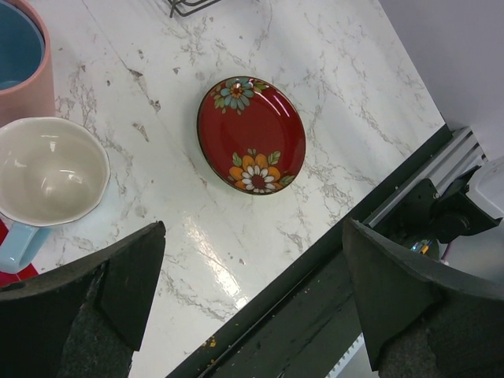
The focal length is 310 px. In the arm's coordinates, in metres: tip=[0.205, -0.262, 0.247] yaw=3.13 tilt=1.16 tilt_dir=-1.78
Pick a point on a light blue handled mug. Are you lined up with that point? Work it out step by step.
Light blue handled mug: pixel (55, 167)
Spot straight below the gripper: (170, 248)
Offset right in the image ≈ -0.121 m
Offset up in the image ≈ 0.076 m
Image right, in the arm's axes = (cos(yaw), sin(yaw)) = (cos(3.13), sin(3.13)) = (-1.000, 0.012)
Image up, in the arm's axes = (-sin(yaw), cos(yaw)) = (-0.012, -1.000)
Move = offset right * image right + offset up * image up = -0.121 * (-1.000, 0.012) + 0.076 * (-0.012, -1.000) = (0.120, -0.077) m
Target = tip + move = (0.205, -0.262) + (0.120, -0.077) = (0.325, -0.339) m
Distance to move = sqrt(0.120^2 + (-0.077)^2) = 0.143 m
Lined up (within 0.02 m)? 0.143 >= 0.02, so no
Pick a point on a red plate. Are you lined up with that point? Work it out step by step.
Red plate: pixel (250, 131)
Spot straight below the gripper: (170, 248)
Offset right in the image ≈ 0.092 m
Offset up in the image ≈ 0.154 m
Image right, in the arm's axes = (cos(yaw), sin(yaw)) = (cos(3.13), sin(3.13)) = (-1.000, 0.012)
Image up, in the arm's axes = (-sin(yaw), cos(yaw)) = (-0.012, -1.000)
Move = offset right * image right + offset up * image up = 0.092 * (-1.000, 0.012) + 0.154 * (-0.012, -1.000) = (-0.094, -0.153) m
Target = tip + move = (0.205, -0.262) + (-0.094, -0.153) = (0.111, -0.415) m
Distance to move = sqrt((-0.094)^2 + (-0.153)^2) = 0.180 m
Lined up (within 0.02 m)? 0.180 >= 0.02, so no
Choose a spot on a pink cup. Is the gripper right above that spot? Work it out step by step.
Pink cup: pixel (30, 98)
Spot straight below the gripper: (170, 248)
Offset right in the image ≈ -0.130 m
Offset up in the image ≈ 0.106 m
Image right, in the arm's axes = (cos(yaw), sin(yaw)) = (cos(3.13), sin(3.13)) = (-1.000, 0.012)
Image up, in the arm's axes = (-sin(yaw), cos(yaw)) = (-0.012, -1.000)
Move = offset right * image right + offset up * image up = -0.130 * (-1.000, 0.012) + 0.106 * (-0.012, -1.000) = (0.129, -0.108) m
Target = tip + move = (0.205, -0.262) + (0.129, -0.108) = (0.334, -0.370) m
Distance to move = sqrt(0.129^2 + (-0.108)^2) = 0.168 m
Lined up (within 0.02 m)? 0.168 >= 0.02, so no
